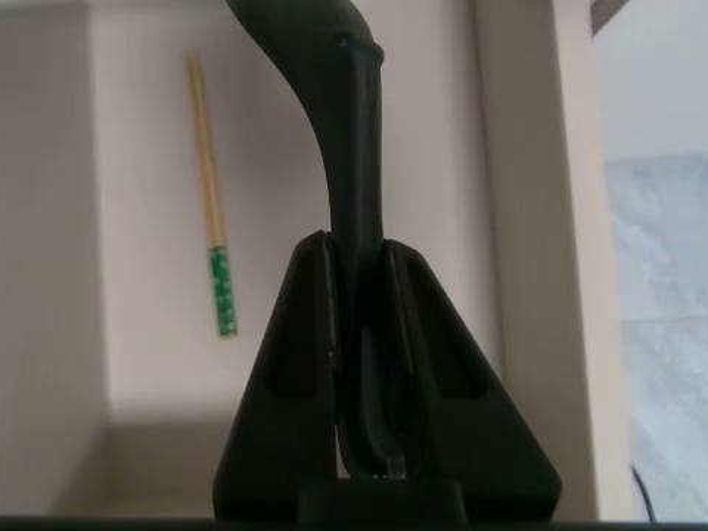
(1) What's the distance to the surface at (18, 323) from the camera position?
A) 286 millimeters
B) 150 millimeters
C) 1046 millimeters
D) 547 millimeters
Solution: A)
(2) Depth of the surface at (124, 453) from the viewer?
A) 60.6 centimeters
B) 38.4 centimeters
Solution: B)
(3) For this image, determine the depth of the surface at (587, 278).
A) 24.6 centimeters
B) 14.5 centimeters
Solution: A)
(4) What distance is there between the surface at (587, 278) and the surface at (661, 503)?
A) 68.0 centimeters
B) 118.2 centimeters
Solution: A)
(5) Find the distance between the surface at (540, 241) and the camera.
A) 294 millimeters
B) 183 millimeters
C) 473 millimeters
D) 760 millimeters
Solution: A)
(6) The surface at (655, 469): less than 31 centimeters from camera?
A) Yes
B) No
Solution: B)
